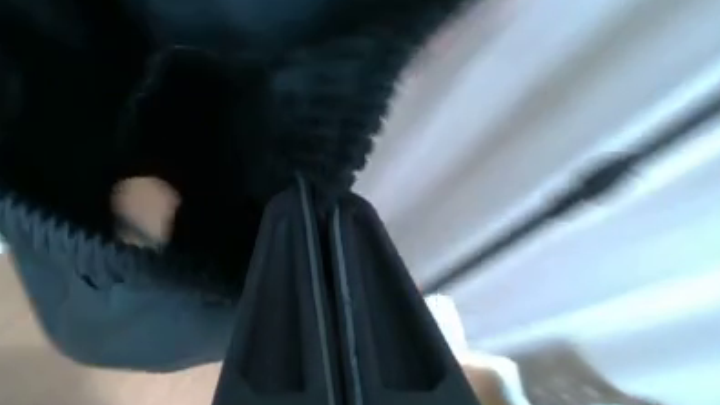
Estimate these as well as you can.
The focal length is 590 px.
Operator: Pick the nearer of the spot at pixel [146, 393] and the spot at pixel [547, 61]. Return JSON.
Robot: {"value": "spot at pixel [547, 61]"}
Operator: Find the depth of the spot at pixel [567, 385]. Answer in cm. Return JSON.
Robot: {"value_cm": 132.2}
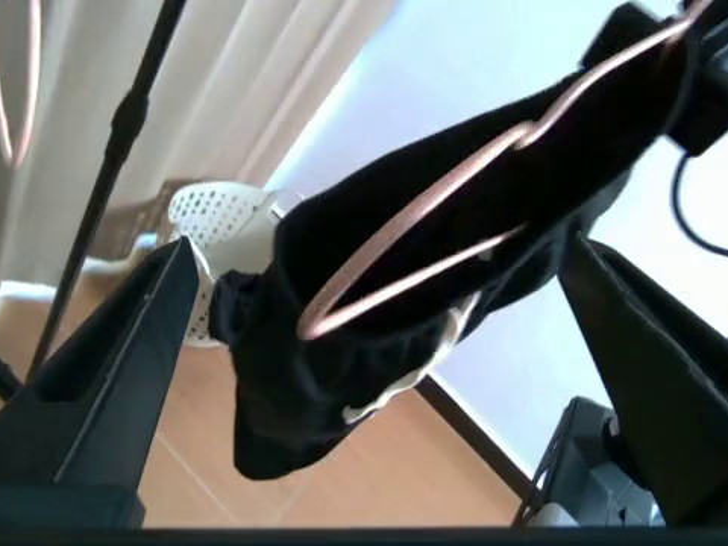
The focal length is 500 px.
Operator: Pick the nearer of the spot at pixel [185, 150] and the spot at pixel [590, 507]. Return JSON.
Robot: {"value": "spot at pixel [590, 507]"}
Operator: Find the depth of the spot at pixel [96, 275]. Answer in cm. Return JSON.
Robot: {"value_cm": 129.3}
